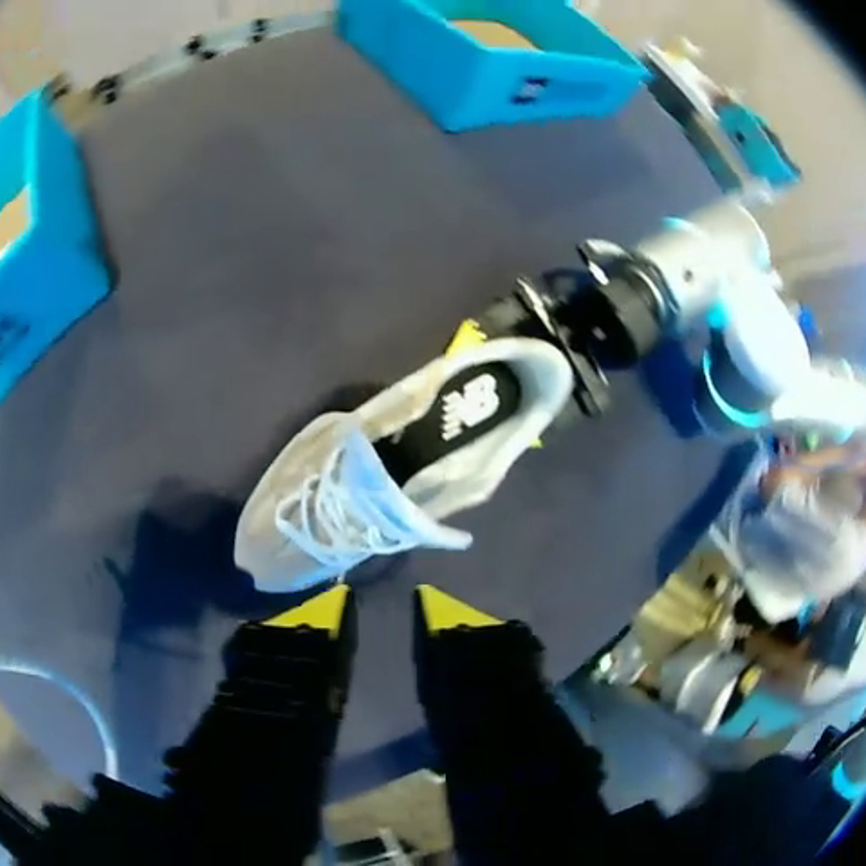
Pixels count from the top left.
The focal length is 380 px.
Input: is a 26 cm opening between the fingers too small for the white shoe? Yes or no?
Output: No.
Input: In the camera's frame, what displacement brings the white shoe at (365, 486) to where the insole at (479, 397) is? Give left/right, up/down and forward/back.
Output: Right by 8.8 cm; up by 6.3 cm; forward by 7.4 cm.
